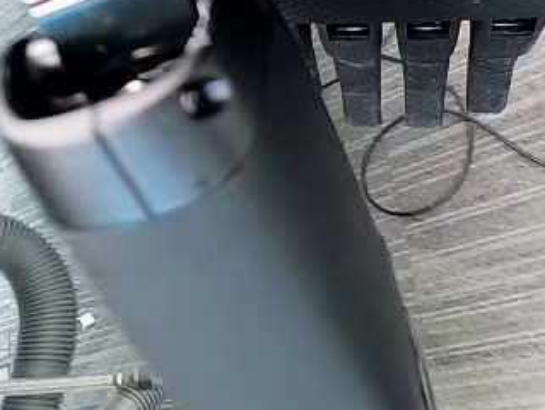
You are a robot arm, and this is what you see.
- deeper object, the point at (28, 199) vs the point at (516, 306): point at (28, 199)
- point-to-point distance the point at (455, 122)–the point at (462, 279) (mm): 202
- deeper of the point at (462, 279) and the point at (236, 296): point at (462, 279)
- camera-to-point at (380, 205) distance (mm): 699
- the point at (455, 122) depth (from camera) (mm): 632
